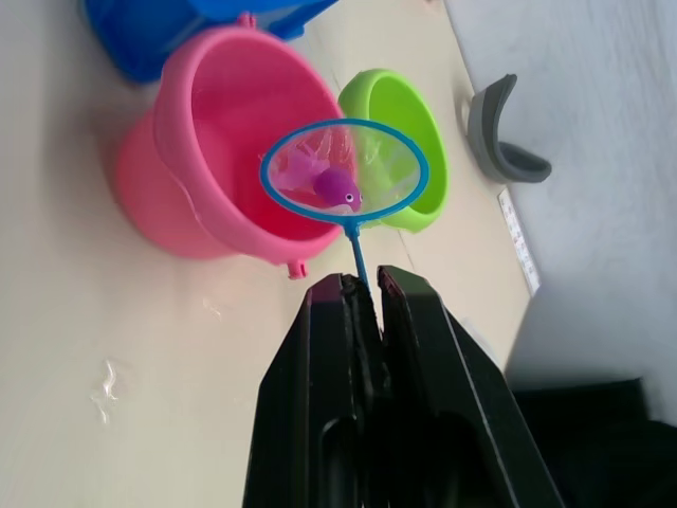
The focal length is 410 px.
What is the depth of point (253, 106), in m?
0.238
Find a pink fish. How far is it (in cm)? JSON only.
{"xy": [337, 187], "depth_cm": 18.2}
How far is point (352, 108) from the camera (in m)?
0.280
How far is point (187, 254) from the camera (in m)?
0.237
